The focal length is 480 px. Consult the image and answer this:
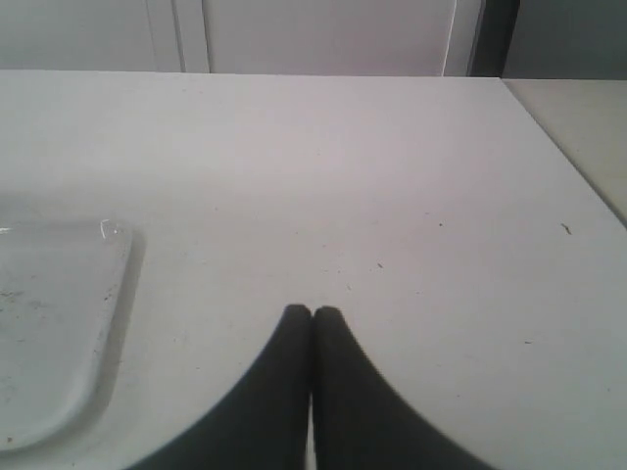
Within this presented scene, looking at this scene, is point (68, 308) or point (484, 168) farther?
point (484, 168)

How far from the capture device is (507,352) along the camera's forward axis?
312 millimetres

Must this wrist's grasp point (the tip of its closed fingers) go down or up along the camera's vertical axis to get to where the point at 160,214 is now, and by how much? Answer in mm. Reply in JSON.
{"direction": "up", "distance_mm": 31}

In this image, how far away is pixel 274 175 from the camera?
47.8 cm

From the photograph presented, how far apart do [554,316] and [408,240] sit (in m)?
0.120

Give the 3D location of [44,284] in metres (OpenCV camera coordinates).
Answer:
(-0.193, 0.051, 0.352)

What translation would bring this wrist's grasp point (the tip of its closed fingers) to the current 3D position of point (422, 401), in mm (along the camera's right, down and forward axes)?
(65, 77, 162)

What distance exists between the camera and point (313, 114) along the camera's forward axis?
59.6 cm

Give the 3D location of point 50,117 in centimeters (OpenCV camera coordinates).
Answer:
(-30.9, -11.5, 57.5)

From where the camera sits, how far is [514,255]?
1.277ft

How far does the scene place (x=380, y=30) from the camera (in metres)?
0.890

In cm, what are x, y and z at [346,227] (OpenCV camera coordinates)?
(2.9, 1.1, 41.2)

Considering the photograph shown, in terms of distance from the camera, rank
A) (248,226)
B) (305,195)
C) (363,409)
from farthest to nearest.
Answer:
(305,195) > (248,226) > (363,409)

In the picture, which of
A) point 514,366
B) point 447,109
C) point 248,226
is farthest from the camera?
point 447,109

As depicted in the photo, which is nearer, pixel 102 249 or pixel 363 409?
pixel 363 409

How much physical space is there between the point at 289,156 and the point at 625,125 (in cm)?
41.0

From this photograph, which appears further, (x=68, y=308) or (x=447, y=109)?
(x=447, y=109)

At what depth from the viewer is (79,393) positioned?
0.918 feet

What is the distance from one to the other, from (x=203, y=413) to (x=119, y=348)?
2.99 inches

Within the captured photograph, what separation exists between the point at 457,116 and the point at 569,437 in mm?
413

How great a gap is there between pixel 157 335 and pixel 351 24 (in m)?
0.729

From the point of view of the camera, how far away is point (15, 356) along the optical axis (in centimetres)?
30.1

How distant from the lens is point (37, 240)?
1.280 ft

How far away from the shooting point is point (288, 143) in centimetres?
53.2

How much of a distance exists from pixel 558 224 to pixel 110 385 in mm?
372

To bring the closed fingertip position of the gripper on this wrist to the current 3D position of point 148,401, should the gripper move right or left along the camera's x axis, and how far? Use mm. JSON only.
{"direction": "left", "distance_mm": 94}

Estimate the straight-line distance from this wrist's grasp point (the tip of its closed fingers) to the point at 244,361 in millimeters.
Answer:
196
